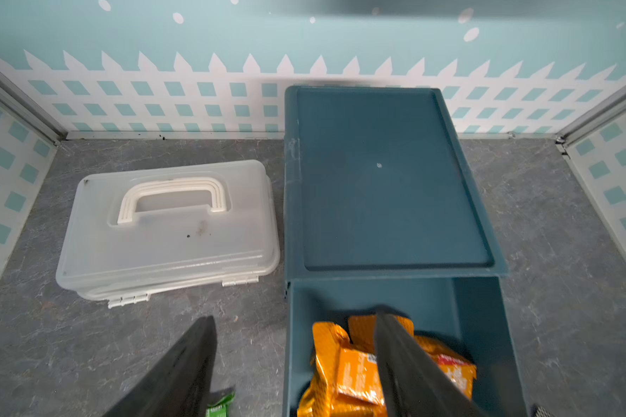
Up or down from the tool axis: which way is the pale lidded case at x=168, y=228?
down
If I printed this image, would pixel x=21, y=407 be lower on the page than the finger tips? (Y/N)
Y
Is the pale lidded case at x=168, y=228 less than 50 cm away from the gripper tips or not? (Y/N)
Y
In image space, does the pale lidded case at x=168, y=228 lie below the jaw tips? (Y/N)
N
